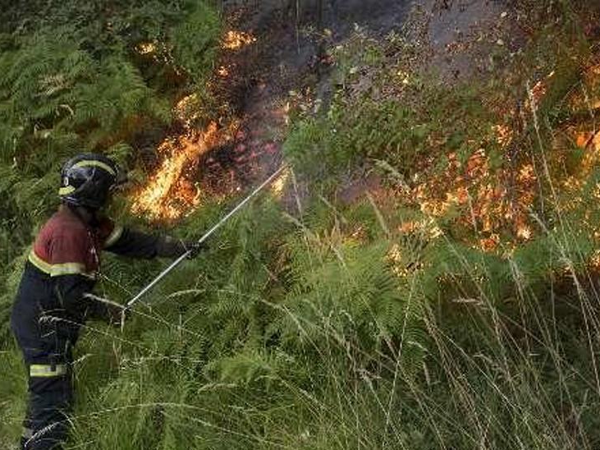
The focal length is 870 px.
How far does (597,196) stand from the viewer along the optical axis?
14.0ft

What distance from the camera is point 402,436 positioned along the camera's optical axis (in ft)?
11.2

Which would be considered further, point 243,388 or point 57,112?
point 57,112

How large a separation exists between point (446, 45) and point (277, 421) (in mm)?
3159

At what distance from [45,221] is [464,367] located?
406cm

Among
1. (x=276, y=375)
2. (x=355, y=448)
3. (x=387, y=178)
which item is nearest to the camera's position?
(x=355, y=448)

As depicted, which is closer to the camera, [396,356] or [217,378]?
[396,356]

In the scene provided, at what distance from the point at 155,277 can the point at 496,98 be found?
2623mm

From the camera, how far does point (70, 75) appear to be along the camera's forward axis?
25.6 feet

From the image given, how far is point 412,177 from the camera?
5.59 m

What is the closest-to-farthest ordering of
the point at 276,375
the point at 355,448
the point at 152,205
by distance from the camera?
the point at 355,448 < the point at 276,375 < the point at 152,205

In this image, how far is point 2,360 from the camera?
618 centimetres

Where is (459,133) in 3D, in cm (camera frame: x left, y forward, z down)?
(-100, 548, -58)

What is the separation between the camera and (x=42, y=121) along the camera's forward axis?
8.01 m

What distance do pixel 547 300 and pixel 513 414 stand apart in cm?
133

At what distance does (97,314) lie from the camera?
5.62 metres

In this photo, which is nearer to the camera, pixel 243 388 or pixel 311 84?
pixel 243 388

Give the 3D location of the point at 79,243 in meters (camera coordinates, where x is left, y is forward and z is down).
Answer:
(1.29, 5.10, 0.11)

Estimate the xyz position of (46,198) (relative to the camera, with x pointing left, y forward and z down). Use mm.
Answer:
(2103, 7208, -221)

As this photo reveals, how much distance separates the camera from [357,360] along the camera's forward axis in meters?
4.18

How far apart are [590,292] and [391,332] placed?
105 cm

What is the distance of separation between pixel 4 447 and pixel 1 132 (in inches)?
129

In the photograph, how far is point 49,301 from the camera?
518 centimetres
